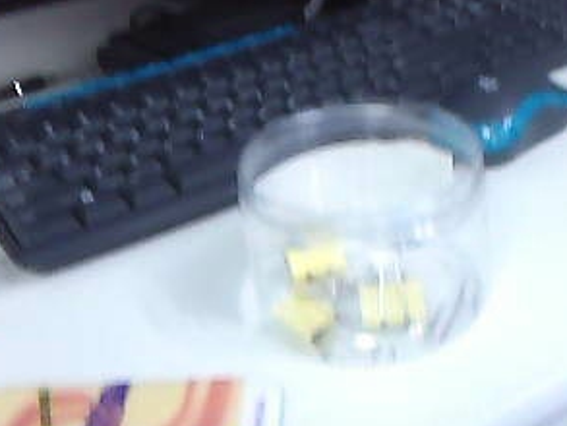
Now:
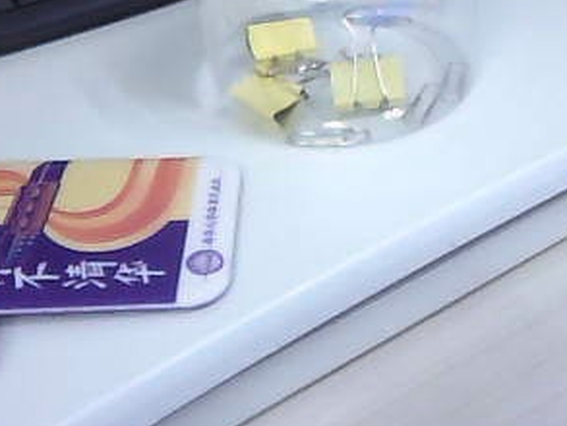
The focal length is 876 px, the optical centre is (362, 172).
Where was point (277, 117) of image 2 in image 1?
[314, 339]
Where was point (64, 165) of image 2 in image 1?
[127, 388]
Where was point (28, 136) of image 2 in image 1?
[92, 354]
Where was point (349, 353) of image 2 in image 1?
out of view
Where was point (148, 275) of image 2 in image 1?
out of view
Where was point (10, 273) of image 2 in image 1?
out of view
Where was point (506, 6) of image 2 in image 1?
[514, 221]
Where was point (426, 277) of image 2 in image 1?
out of view
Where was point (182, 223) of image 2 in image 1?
out of view
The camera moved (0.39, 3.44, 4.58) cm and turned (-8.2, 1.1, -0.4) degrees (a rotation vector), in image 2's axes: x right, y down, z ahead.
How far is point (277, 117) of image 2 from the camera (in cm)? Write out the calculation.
In image 1: (314, 339)
Lens distortion: small
With the camera's turn undone = (314, 339) rotated by (8.2, -1.1, 0.4) degrees = (297, 211)
Disparity in y = 211 − 117 = 94 px
Pixels from centre = 211 − 172 = 39 px
Depth = (focal length × move down − pixels from centre × move ahead) / disparity = (876 × 3.44 − 39 × 4.58) / 94 = (3013.44 − 178.62) / 94 = 2834.82 / 94 = 30.2 cm
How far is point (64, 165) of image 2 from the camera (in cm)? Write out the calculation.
In image 1: (127, 388)
Lens distortion: small
With the camera's turn undone = (127, 388) rotated by (8.2, -1.1, 0.4) degrees = (114, 258)
Disparity in y = 258 − 165 = 93 px
Pixels from centre = 258 − 172 = 86 px
Depth = (focal length × move down − pixels from centre × move ahead) / disparity = (876 × 3.44 − 86 × 4.58) / 93 = (3013.44 − 393.88) / 93 = 2619.56 / 93 = 28.2 cm
